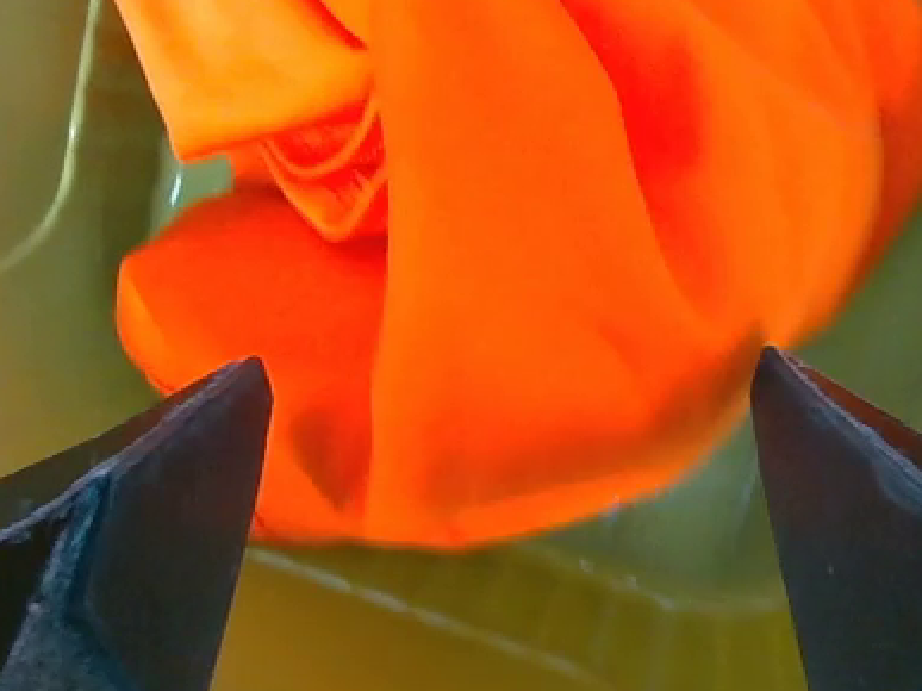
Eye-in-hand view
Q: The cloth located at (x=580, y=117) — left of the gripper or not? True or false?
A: false
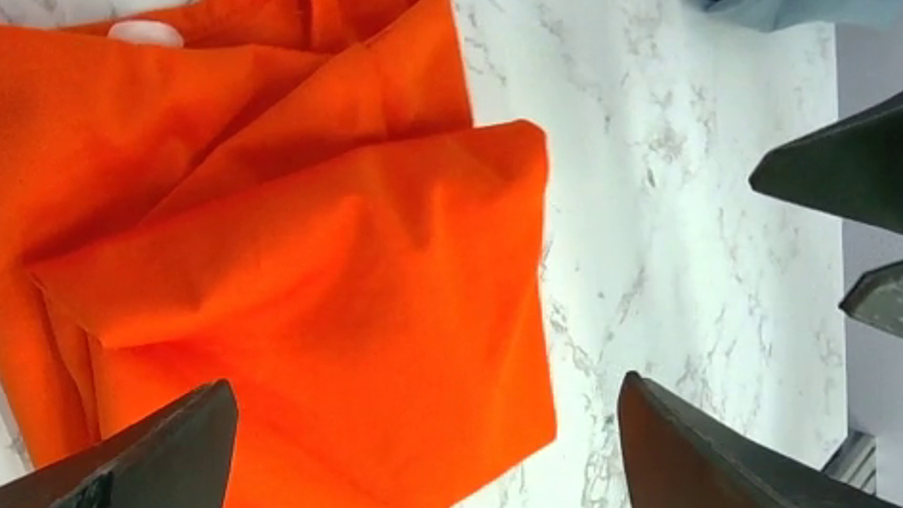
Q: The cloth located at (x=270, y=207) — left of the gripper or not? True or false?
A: true
